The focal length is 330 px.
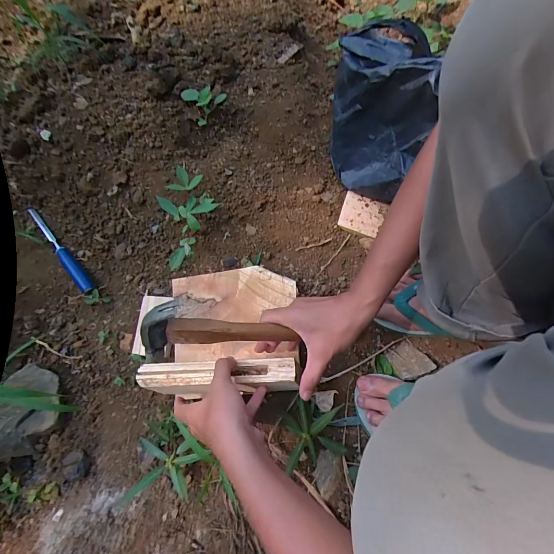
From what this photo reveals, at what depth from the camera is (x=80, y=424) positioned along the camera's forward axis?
526 mm

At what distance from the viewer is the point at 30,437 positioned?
0.498m

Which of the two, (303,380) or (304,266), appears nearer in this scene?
(303,380)

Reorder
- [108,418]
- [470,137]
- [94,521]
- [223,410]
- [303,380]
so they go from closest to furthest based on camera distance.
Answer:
[470,137] → [223,410] → [303,380] → [94,521] → [108,418]

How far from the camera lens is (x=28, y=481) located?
0.500m

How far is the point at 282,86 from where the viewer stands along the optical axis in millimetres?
624

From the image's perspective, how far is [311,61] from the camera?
27.08 inches

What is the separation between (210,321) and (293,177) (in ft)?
1.085

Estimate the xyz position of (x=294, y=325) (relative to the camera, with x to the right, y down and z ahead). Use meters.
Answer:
(0.021, 0.059, 0.395)

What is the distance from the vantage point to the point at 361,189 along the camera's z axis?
1.824 ft

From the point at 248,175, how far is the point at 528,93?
46.7cm

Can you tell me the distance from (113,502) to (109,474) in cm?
3.9

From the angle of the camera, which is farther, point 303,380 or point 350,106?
point 350,106

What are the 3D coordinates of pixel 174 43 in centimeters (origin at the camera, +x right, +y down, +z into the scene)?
(-20.4, -46.6, 64.7)

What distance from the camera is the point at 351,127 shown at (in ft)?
1.766

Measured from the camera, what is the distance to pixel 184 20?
0.708 meters

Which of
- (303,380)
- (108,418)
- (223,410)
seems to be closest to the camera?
(223,410)

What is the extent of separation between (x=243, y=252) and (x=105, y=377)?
0.320 meters

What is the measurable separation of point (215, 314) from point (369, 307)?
0.258 metres

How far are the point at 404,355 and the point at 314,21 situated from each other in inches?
30.90

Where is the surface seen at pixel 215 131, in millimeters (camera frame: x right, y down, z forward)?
(-115, -272, 606)

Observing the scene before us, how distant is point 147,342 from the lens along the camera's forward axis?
1.240 ft

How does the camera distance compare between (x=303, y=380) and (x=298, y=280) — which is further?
(x=298, y=280)
